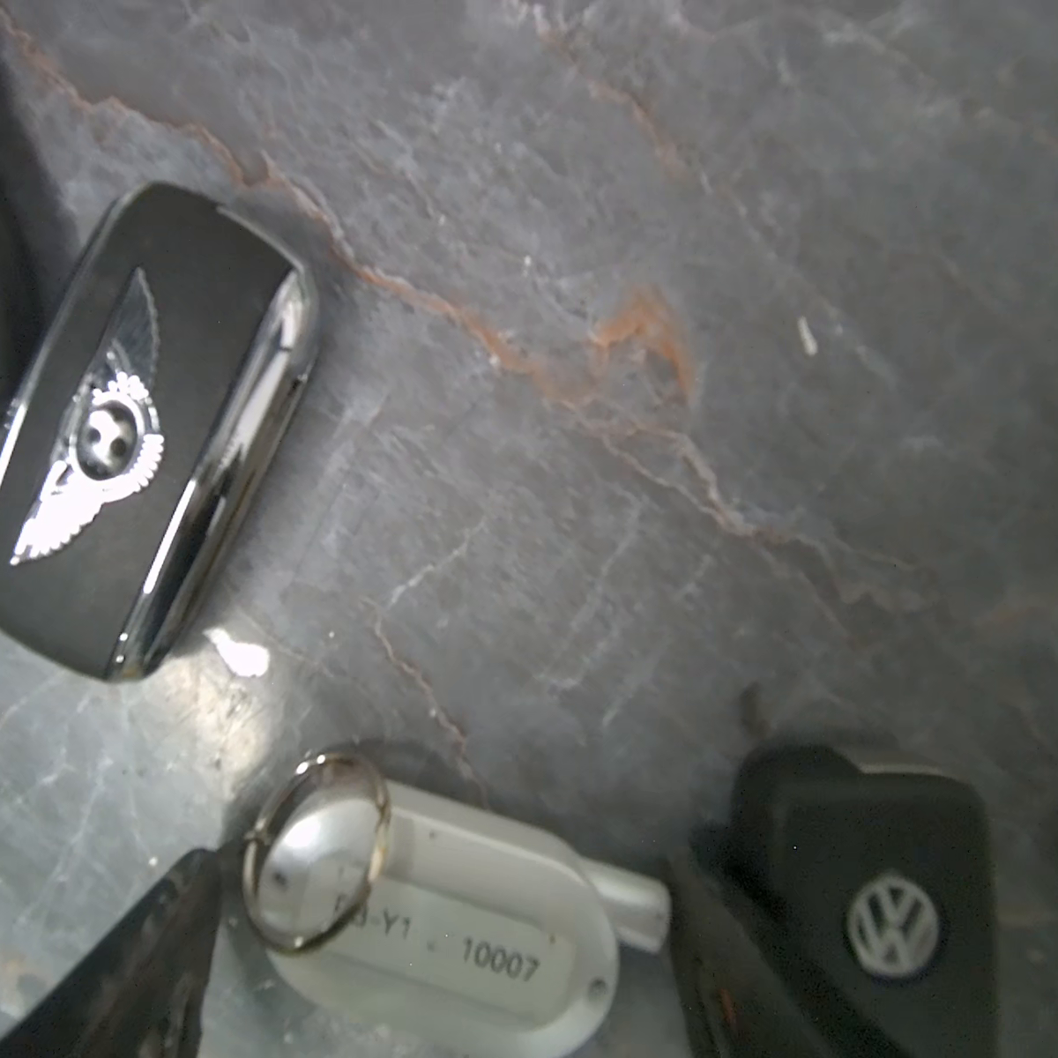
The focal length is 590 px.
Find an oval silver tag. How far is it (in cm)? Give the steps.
Position in the image: (467, 953)
Edges: (247, 847), (616, 992)
Apparent size = √((616 - 247)² + (992 - 847)²) = 396 px
Physical size ≈ 5.7 cm
Depth = focal length · physical size / apparent size = 590 · 5.7 / 396 = 8.5 cm
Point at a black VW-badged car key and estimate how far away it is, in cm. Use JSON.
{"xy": [879, 897], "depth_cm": 7.9}
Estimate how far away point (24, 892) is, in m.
0.101
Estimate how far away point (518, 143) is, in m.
0.097
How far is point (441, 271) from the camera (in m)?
0.097
